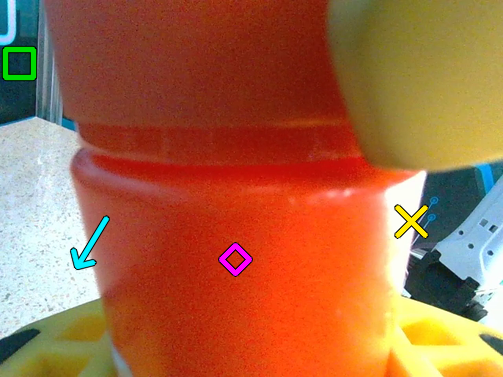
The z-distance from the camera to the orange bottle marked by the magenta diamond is four centimetres.
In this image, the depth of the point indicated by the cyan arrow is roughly thirty-six centimetres.
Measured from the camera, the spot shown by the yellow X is five centimetres away.
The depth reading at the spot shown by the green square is fifty-nine centimetres.
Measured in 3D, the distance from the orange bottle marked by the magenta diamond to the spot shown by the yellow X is three centimetres.
